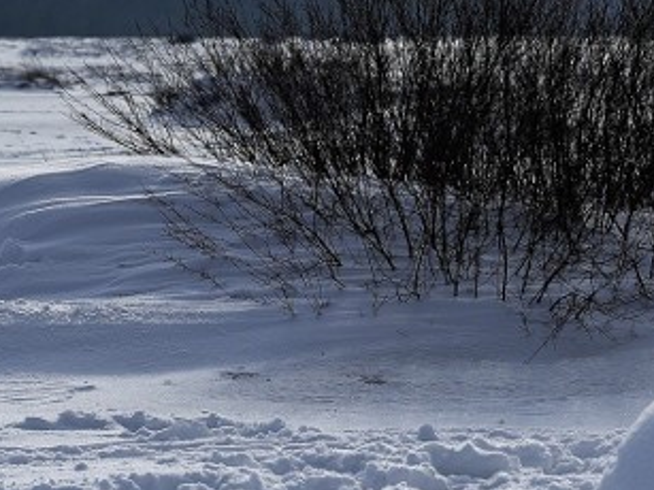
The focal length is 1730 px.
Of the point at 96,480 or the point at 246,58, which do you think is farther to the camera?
the point at 246,58

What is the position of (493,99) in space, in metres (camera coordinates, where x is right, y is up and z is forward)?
(1.02, 0.89, 10.57)

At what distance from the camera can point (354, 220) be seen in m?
10.4

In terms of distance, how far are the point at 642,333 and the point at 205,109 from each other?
442 cm

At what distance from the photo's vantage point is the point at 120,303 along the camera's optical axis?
10033 mm

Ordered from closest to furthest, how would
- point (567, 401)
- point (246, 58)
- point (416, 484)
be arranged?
point (416, 484) → point (567, 401) → point (246, 58)

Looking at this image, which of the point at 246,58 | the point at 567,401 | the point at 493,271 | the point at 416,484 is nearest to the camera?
the point at 416,484

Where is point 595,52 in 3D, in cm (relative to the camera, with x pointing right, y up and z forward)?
(163, 117, 1040)

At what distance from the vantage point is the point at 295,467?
6991mm

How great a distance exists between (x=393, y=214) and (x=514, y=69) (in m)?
1.16

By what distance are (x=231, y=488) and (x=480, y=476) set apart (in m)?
0.97

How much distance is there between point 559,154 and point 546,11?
88 cm

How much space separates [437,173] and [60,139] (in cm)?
1669

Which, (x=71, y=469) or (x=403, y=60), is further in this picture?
(x=403, y=60)

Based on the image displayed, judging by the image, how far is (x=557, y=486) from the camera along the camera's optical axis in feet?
21.0

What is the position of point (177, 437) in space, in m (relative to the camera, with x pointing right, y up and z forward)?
(-0.63, -0.82, 7.66)

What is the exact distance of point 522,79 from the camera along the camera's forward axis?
10.4 meters

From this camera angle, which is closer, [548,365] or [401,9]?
[548,365]

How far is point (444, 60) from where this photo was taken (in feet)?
34.8

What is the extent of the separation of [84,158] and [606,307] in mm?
4574

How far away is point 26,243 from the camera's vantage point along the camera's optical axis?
1113cm

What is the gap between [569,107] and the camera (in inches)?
409

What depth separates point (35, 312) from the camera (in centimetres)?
1000
